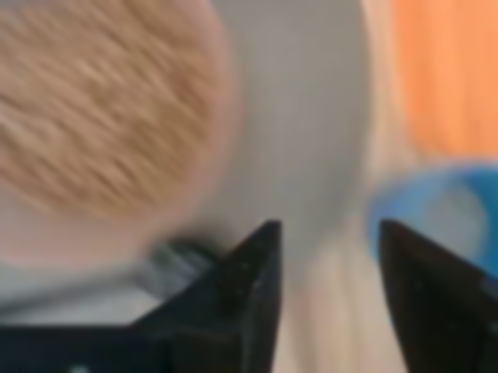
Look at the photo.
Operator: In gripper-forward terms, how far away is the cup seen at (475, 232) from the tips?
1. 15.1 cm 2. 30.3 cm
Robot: 1
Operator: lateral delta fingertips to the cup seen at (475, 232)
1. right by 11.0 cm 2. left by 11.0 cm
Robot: 1
